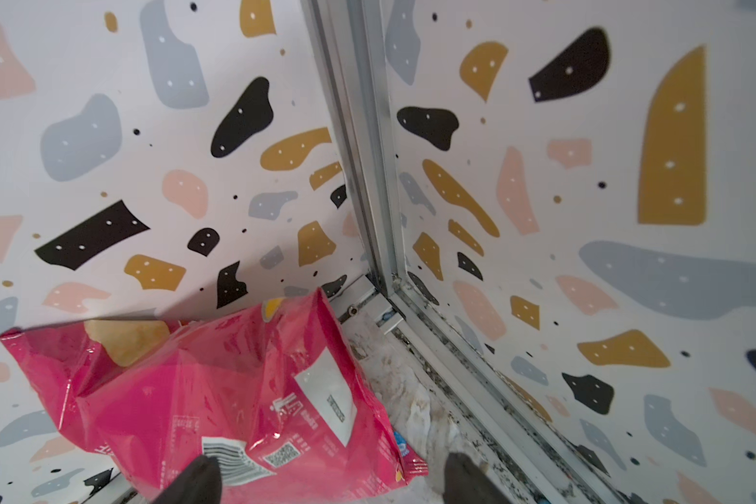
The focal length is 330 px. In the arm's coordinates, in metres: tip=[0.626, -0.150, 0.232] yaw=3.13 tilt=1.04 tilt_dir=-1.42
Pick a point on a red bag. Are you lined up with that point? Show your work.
Red bag: at (304, 430)
Where the gripper would land if it went straight down: (400, 491)
Error right in the picture ≈ -0.028 m
Error up in the picture ≈ 0.019 m
Picture right, in the arm's axes = (cos(yaw), sin(yaw)) = (cos(3.13), sin(3.13)) = (-1.000, 0.012)
Picture up, in the arm's axes = (-sin(yaw), cos(yaw)) = (-0.012, -1.000)
Move = error right × picture right + error up × picture up = -0.028 × (-1.000, 0.012) + 0.019 × (-0.012, -1.000) = (0.028, -0.019) m
Goal = tip + move = (0.626, -0.150) + (0.028, -0.019) = (0.654, -0.169) m
Distance to move = √(0.028² + (-0.019)²) = 0.034 m
Lined up (within 0.02 m)? 0.034 ≥ 0.02, so no
